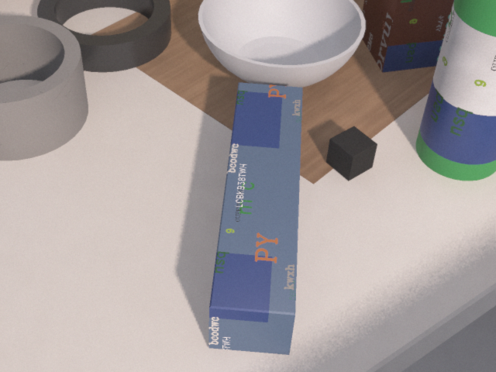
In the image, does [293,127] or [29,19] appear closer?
[293,127]

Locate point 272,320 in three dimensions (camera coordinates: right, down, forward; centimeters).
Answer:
(1.2, 6.7, 37.7)

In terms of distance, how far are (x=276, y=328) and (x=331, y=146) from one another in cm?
15.2

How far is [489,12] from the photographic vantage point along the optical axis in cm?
41.3

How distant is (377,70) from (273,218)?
21.3 cm

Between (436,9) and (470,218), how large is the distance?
164 millimetres

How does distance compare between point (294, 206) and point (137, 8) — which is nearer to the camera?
point (294, 206)

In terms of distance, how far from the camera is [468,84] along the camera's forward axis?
448mm

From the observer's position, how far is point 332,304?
1.391ft

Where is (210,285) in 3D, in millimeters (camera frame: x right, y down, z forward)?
(-21, 57, 430)

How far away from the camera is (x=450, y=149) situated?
0.48 meters

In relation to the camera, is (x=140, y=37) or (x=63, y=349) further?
(x=140, y=37)

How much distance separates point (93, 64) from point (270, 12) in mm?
146

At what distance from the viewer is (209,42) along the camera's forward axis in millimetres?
525

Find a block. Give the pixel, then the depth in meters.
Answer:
[351, 153], 0.480 meters

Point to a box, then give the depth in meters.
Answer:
(259,224), 0.413 meters

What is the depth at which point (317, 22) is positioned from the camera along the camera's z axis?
0.59 m

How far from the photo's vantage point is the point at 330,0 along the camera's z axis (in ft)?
1.91

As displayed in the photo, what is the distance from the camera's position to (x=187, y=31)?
0.60 metres
